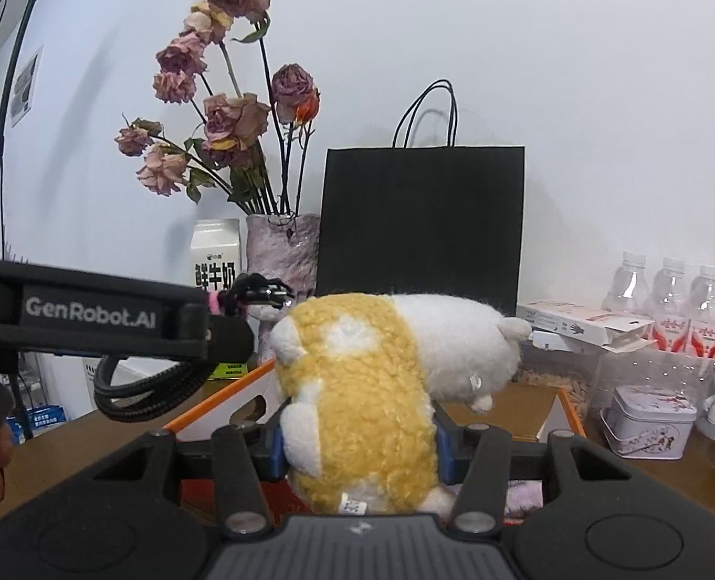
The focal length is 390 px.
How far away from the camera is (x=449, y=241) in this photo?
43.2 cm

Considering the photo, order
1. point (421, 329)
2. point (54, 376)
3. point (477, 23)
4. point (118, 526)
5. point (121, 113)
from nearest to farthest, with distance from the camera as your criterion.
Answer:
point (118, 526), point (421, 329), point (477, 23), point (121, 113), point (54, 376)

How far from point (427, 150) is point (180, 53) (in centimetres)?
32.6

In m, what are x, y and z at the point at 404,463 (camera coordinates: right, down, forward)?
(0.013, 0.047, 0.099)

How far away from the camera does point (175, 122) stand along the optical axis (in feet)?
2.460

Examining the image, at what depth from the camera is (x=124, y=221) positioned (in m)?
0.863

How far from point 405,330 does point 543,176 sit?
442 mm

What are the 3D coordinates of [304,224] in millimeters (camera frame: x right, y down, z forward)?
(-71, -89, 517)

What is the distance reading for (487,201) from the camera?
1.320 ft

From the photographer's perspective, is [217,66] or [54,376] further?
[54,376]

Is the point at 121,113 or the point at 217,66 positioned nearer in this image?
the point at 217,66

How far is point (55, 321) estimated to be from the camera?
7.1 cm

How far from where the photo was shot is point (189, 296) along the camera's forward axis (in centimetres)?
9.5

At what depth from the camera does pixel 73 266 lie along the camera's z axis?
102.3 cm

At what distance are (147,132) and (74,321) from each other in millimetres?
597

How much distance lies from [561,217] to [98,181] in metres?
1.119

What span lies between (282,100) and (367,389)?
0.399 metres

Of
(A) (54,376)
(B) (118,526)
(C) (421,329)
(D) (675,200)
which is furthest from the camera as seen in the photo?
(A) (54,376)

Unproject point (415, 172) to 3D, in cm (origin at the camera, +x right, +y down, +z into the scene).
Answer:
(6.8, -13.9, 44.3)

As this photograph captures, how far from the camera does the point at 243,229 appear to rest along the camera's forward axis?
69.9cm

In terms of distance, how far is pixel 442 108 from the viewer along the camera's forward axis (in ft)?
1.706

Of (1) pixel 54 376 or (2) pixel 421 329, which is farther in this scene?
(1) pixel 54 376

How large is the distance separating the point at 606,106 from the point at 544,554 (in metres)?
0.573
